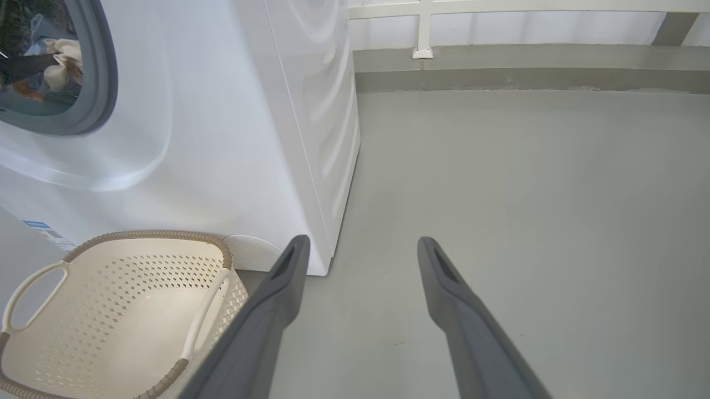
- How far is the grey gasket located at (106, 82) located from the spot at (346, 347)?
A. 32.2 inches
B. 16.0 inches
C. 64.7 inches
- B.
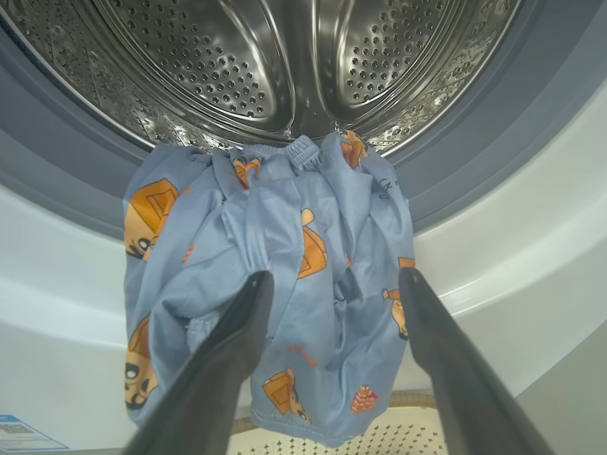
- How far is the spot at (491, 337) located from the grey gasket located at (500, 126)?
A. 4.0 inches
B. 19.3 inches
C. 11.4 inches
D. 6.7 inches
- D.
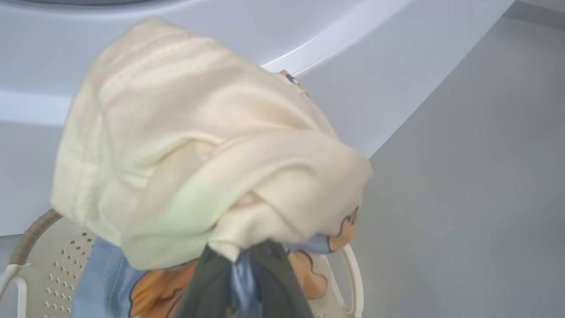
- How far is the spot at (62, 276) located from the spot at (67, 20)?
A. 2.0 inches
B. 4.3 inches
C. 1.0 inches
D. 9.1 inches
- D.
